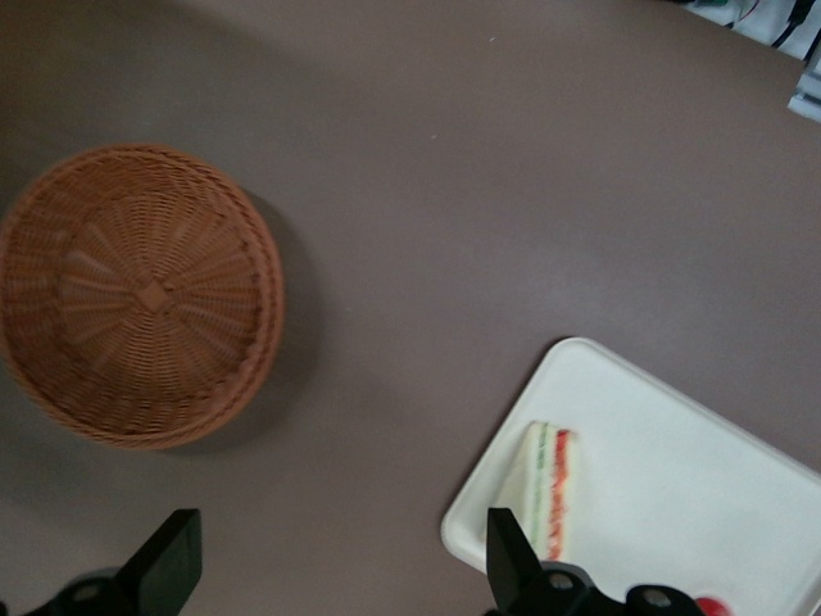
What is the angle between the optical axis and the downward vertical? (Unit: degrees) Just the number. 4
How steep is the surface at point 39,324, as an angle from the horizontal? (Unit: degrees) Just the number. 51
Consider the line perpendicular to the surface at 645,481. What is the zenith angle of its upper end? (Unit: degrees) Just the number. 0
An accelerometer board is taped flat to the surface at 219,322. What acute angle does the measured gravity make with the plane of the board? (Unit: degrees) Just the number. 89
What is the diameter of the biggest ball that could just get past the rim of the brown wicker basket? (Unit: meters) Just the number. 0.270
